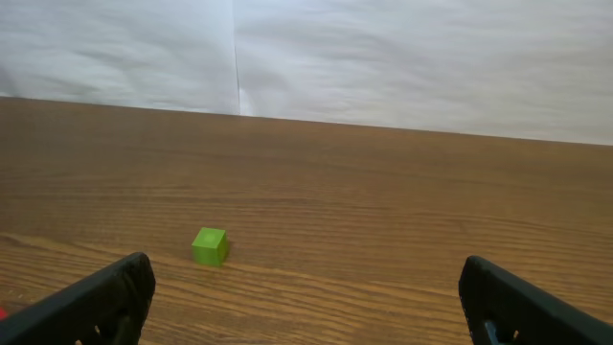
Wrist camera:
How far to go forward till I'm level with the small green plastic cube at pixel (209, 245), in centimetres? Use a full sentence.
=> Along where the gripper points, the separation between its tips and the small green plastic cube at pixel (209, 245) is 16.0 centimetres.
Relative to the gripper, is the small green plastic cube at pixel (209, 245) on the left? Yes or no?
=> Yes.
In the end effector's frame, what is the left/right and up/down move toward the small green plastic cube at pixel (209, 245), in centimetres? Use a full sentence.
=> In the end effector's frame, pointing the fingers straight at the small green plastic cube at pixel (209, 245) calls for a shift of 9.6 centimetres to the left and 13.0 centimetres down.
